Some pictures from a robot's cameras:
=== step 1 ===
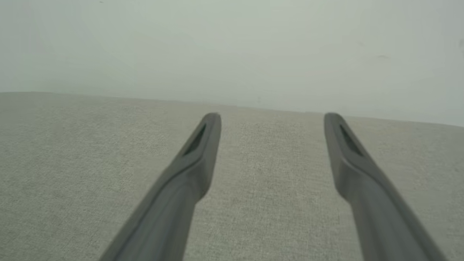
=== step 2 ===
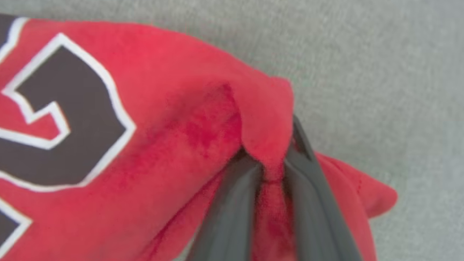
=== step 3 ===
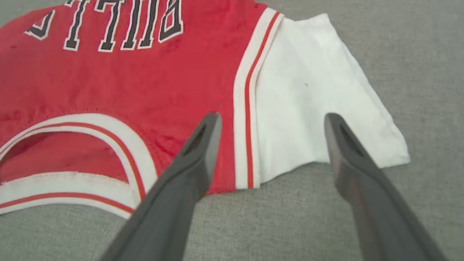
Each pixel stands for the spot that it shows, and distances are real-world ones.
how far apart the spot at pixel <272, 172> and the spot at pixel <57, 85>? 193 mm
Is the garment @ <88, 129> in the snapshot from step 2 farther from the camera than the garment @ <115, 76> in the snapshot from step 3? no
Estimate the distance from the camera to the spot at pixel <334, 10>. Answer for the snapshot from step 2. 130 mm
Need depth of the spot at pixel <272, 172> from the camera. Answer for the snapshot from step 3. 176 mm
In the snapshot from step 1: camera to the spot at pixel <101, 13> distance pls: 635 mm
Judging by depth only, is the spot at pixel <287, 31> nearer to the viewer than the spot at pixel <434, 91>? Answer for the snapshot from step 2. yes
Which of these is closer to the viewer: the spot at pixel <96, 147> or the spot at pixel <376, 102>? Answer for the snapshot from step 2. the spot at pixel <96, 147>
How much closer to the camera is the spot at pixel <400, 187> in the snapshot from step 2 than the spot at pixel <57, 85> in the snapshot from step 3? 75 mm
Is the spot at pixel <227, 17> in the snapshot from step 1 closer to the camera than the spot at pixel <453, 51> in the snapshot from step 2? no
